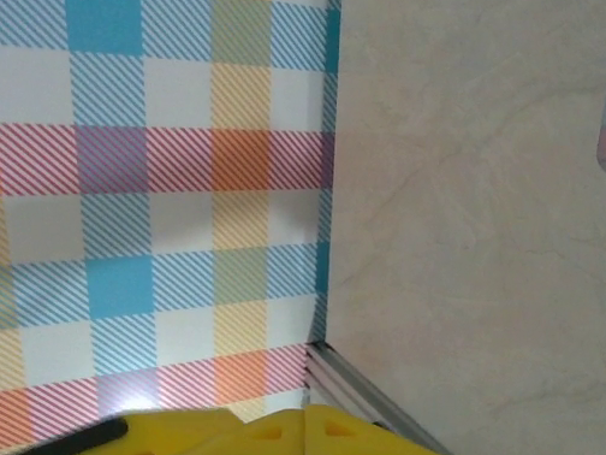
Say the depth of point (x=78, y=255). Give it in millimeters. 620mm
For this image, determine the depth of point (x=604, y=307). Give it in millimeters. 329mm
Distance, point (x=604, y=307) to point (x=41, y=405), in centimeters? 67.9cm
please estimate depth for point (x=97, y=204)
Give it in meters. 0.619m
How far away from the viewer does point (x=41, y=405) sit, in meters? 0.634m
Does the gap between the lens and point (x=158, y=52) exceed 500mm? Yes
